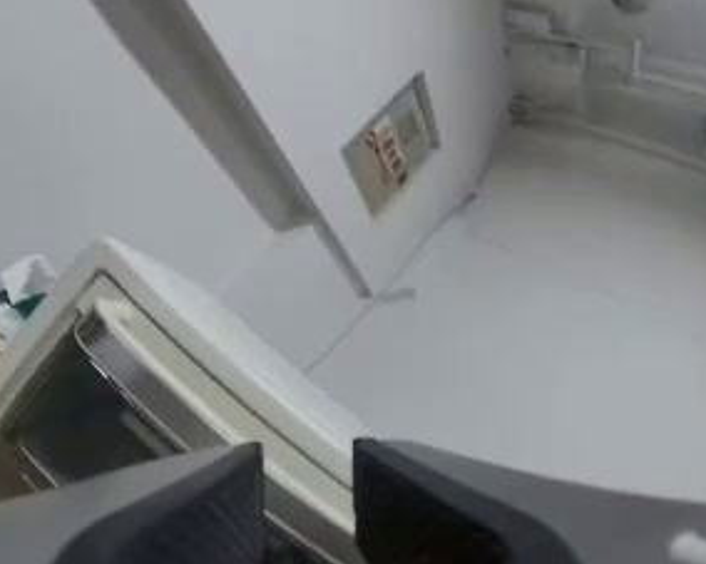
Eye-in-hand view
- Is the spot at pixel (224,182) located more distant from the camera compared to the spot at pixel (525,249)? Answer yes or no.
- no
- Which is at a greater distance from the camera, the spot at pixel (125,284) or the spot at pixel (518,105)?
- the spot at pixel (518,105)
